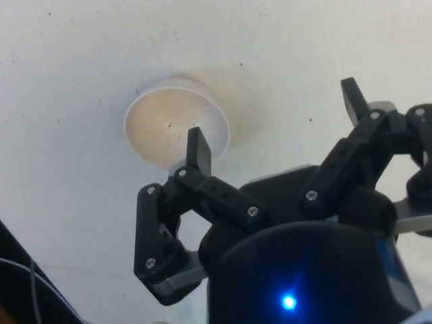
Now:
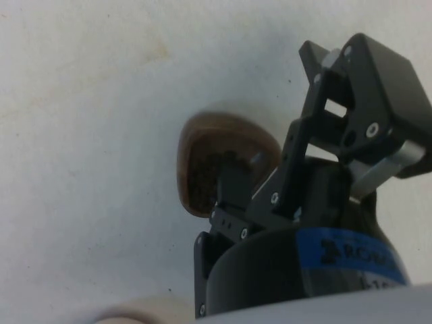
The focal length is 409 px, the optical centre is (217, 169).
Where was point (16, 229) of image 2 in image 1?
out of view
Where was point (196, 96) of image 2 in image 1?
out of view
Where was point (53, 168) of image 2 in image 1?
out of view
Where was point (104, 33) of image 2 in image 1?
out of view
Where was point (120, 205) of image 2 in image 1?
out of view
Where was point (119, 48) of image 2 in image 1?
out of view
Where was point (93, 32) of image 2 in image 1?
out of view
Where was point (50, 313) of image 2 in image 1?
[121, 63]
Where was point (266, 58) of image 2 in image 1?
out of view
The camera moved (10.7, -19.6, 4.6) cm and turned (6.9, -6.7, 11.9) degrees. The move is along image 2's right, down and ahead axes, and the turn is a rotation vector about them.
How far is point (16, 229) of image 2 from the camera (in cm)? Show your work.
Same point in image 1: out of view, so can't triangulate
Depth by eye ≈ 36.7 cm
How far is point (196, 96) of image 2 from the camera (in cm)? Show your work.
Same point in image 1: out of view, so can't triangulate
Depth by eye ≈ 29.1 cm
